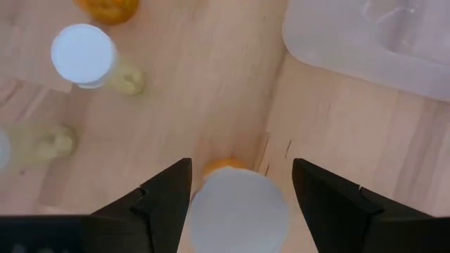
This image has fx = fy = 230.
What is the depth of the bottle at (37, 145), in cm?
14.4
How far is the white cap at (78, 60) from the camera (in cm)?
9.6
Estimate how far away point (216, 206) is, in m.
0.08
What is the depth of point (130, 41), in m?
0.15
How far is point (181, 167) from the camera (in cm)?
9.3
